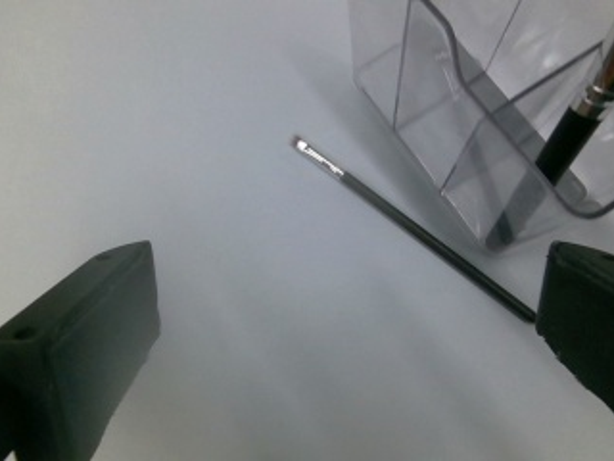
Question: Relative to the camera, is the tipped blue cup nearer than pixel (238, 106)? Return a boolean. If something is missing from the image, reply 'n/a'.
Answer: n/a

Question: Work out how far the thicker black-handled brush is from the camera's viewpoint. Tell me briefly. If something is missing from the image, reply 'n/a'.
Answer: 13.5 centimetres.

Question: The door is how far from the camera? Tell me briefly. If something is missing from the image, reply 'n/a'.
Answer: n/a

